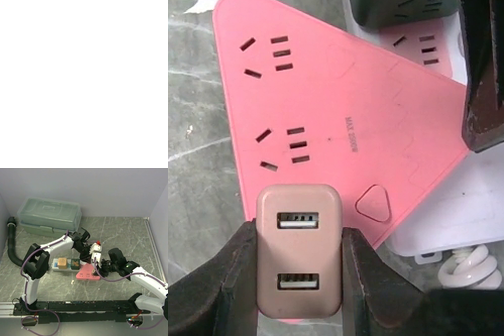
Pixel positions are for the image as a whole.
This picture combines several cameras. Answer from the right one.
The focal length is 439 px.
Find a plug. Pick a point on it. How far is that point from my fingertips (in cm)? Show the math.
Where the fingertips would meet: at (306, 237), depth ≈ 14.9 cm
Plug: at (298, 256), depth ≈ 13.0 cm
Ahead = object depth - fingertip depth = 13.0 - 14.9 = -1.9 cm
Right of the fingertips ≈ -0.2 cm
Down from the fingertips ≈ 0.3 cm
Straight-line distance = √(ahead² + right² + down²) = √((-1.9)² + (-0.2)² + 0.3²) = 1.9 cm
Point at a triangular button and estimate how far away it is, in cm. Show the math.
Pixel: (375, 203)
Edge pixels: (364, 193), (389, 219)
Apparent size = √((389 - 364)² + (219 - 193)²) = 36 px
Actual size ≈ 1.6 cm
Depth = focal length · actual size / apparent size = 439 · 1.6 / 36 = 19.5 cm
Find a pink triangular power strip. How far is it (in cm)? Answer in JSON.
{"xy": [332, 124], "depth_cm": 19.3}
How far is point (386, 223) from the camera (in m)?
0.190
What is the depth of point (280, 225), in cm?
13.3
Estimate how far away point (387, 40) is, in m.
0.227
